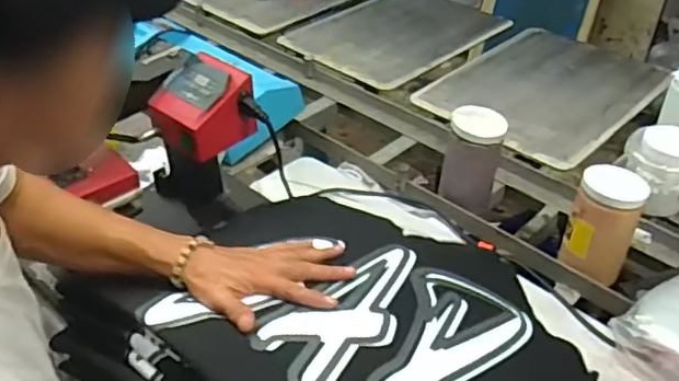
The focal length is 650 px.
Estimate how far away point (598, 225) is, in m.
0.962
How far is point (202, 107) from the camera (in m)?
0.922
